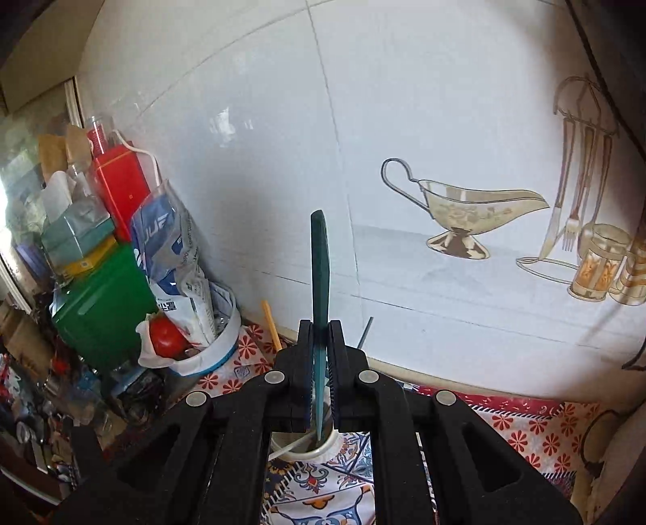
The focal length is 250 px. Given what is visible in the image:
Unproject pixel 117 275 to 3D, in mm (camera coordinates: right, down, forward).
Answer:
(-387, 18, 374)

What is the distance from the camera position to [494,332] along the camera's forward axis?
20.7cm

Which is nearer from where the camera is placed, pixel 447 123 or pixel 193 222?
pixel 447 123

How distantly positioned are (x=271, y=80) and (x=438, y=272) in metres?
0.228

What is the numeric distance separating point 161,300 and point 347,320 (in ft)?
0.883

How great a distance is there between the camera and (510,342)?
0.659 ft

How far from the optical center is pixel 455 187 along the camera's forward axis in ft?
0.513

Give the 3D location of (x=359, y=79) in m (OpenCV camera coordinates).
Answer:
(0.031, -0.134, 0.140)

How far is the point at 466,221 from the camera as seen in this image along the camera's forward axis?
167mm

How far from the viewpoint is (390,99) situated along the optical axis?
140mm

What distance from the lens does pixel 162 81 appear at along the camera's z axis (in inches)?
8.62

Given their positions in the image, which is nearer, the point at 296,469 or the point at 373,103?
the point at 373,103

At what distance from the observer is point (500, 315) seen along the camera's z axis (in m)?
0.193

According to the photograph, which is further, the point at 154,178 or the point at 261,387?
the point at 154,178

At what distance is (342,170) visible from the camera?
0.198 m

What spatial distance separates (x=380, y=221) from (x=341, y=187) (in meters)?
0.045

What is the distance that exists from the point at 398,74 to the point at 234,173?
20.7 centimetres
